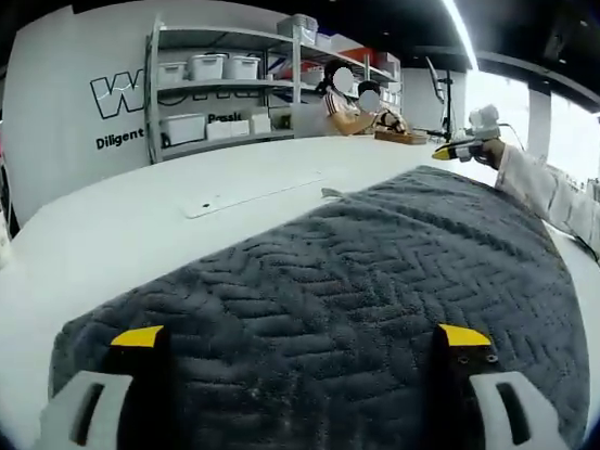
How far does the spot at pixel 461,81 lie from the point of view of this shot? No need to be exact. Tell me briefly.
Roughly 3740 mm from the viewpoint.

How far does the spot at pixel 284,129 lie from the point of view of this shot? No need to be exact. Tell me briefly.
Approximately 2636 mm.

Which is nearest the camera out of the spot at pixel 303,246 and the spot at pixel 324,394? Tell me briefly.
The spot at pixel 324,394 is the nearer one.

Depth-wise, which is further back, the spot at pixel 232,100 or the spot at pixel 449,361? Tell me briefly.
It's the spot at pixel 232,100.

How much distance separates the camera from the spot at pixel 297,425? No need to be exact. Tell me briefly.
66 mm or so.

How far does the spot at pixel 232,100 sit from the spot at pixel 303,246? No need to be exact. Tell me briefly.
roughly 2807 mm

